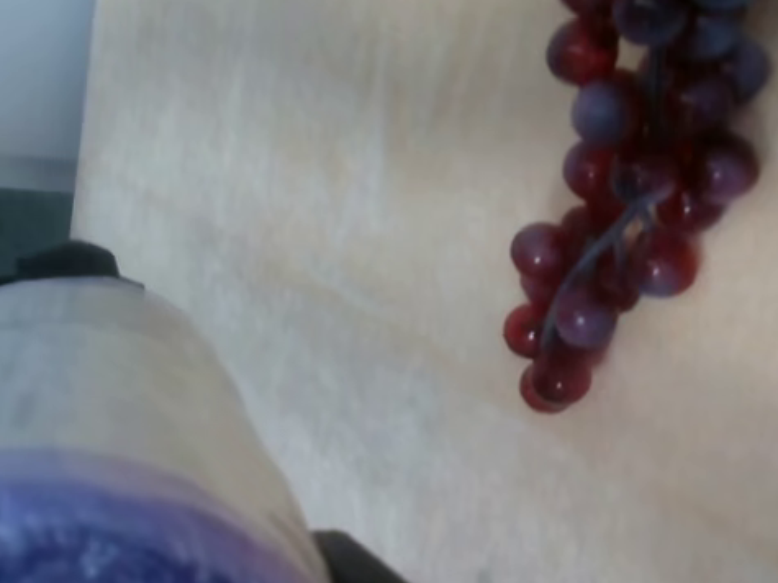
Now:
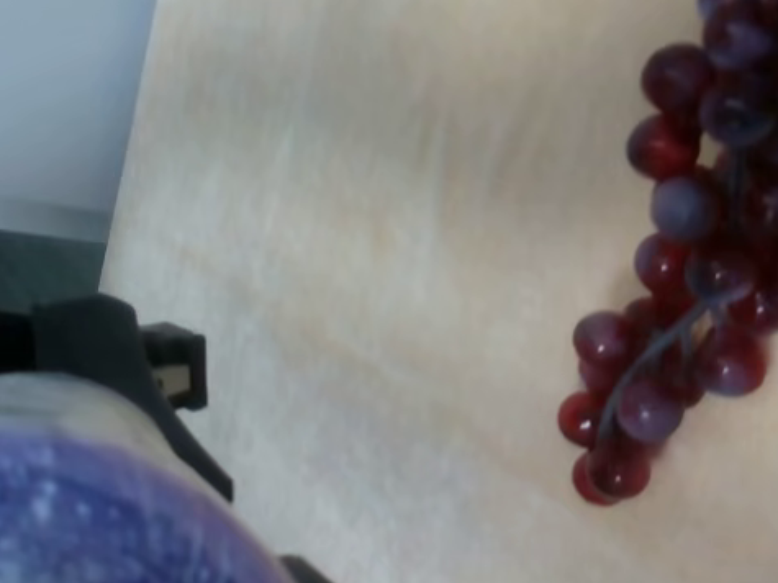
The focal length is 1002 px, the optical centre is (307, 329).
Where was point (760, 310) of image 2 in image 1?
[688, 209]
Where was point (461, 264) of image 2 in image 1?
[410, 186]
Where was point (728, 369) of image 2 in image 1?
[658, 270]
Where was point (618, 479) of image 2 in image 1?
[559, 386]
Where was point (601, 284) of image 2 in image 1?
[540, 196]
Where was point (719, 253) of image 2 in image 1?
[641, 155]
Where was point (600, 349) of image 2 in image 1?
[536, 261]
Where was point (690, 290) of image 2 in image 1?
[615, 195]
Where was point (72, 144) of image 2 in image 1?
[29, 92]
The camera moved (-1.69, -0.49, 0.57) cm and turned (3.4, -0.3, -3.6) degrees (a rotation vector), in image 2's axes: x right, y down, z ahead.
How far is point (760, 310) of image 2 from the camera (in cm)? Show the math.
Same point in image 1: (688, 209)
Lens distortion: small
Without the rotation = (688, 209) rotated by (-3.4, 0.3, 3.6) degrees = (697, 293)
Parallax in x = 697 − 760 = -63 px
Pixels from centre = 697 − 307 = 390 px
Depth = (focal length × move right − pixels from centre × move ahead) ÷ parallax = (1002 × (-1.69) − 390 × 0.57) ÷ (-63) = (-1693.38 − 222.3) ÷ (-63) = -1915.68 ÷ (-63) = 30.4 cm
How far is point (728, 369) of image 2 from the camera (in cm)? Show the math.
Same point in image 1: (658, 270)
Lens distortion: small
Without the rotation = (658, 270) rotated by (-3.4, 0.3, 3.6) degrees = (665, 352)
Parallax in x = 665 − 728 = -63 px
Pixels from centre = 665 − 307 = 358 px
Depth = (focal length × move right − pixels from centre × move ahead) ÷ parallax = (1002 × (-1.69) − 358 × 0.57) ÷ (-63) = (-1693.38 − 204.06) ÷ (-63) = -1897.44 ÷ (-63) = 30.1 cm
